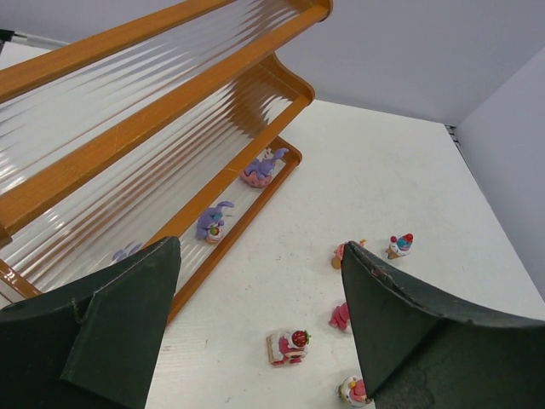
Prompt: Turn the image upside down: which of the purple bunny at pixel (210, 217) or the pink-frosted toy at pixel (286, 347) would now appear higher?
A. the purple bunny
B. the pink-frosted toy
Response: B

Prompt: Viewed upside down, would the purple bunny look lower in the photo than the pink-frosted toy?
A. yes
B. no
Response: A

